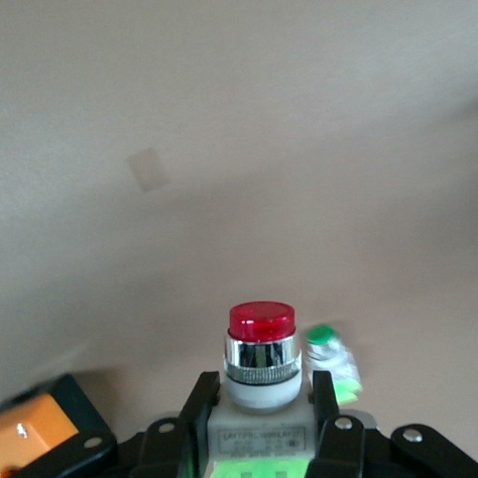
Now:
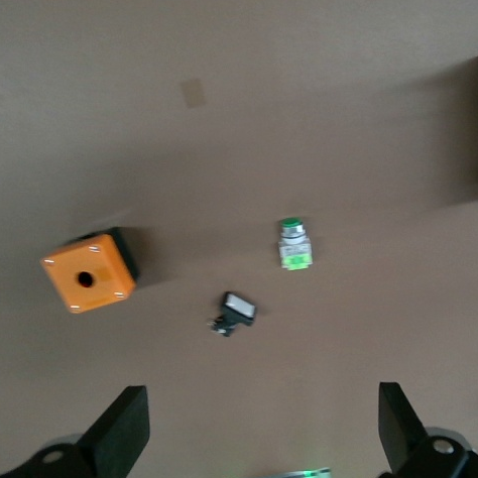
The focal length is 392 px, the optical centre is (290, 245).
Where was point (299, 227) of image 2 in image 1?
[332, 341]
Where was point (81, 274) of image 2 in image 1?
[7, 468]
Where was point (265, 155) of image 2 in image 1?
[269, 242]
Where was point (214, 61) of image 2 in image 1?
[172, 118]
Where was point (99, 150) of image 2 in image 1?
[24, 271]
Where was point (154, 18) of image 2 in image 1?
[73, 70]
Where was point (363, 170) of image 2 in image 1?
[418, 242]
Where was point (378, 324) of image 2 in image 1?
[467, 450]
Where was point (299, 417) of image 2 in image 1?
out of view
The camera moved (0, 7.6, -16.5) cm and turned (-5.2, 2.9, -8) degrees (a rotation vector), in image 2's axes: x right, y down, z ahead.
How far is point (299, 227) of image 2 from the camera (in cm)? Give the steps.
Same point in image 1: (332, 341)
Lens distortion: small
With the camera's turn undone = (332, 341) rotated by (5.2, -2.9, 8) degrees = (300, 307)
Disparity in y = 307 - 227 = 80 px
Pixels from centre = 307 - 245 = 62 px
Depth = (focal length * move down - pixels from centre * move ahead) / disparity = (392 * 7.6 - 62 * (-16.5)) / 80 = (2979.2 - (-1023)) / 80 = 4002.2 / 80 = 50.0 cm
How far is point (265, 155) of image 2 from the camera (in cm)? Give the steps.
Same point in image 1: (269, 242)
Lens distortion: small
With the camera's turn undone = (269, 242) rotated by (5.2, -2.9, 8) degrees = (252, 202)
Disparity in y = 202 - 155 = 47 px
Pixels from centre = 202 - 245 = -43 px
Depth = (focal length * move down - pixels from centre * move ahead) / disparity = (392 * 7.6 - (-43) * (-16.5)) / 47 = (2979.2 - 709.5) / 47 = 2269.7 / 47 = 48.3 cm
